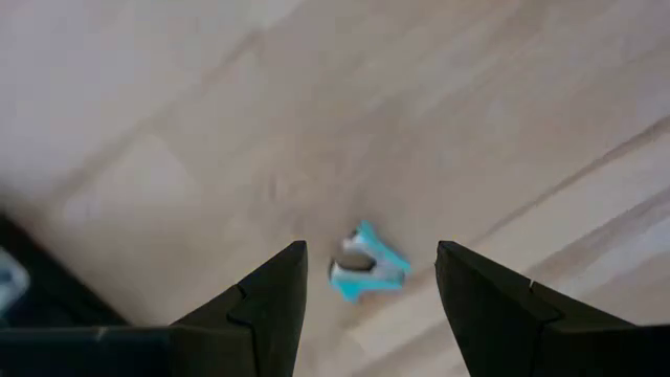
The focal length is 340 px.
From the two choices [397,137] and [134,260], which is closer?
[397,137]

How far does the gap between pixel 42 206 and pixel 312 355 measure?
219 millimetres

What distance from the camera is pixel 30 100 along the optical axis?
0.20m

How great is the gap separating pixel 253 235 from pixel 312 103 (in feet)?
0.32

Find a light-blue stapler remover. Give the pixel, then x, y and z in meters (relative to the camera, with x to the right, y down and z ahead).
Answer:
(365, 268), at (0.019, 0.050, 0.224)

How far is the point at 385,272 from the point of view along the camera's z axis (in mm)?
226

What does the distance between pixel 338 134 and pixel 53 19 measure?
173mm

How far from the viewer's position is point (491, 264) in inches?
3.34

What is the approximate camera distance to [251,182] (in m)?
0.22

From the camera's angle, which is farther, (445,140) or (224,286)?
(224,286)

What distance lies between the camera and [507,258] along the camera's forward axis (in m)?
0.24

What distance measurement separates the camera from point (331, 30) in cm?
19.3

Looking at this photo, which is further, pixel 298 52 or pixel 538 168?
pixel 538 168

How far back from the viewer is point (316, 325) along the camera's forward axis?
258mm

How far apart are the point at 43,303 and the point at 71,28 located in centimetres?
17.1

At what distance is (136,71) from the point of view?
19.9 centimetres

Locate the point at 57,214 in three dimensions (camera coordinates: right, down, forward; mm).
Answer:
(-190, 15, 227)

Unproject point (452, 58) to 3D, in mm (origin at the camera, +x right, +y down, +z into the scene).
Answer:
(68, -79, 199)
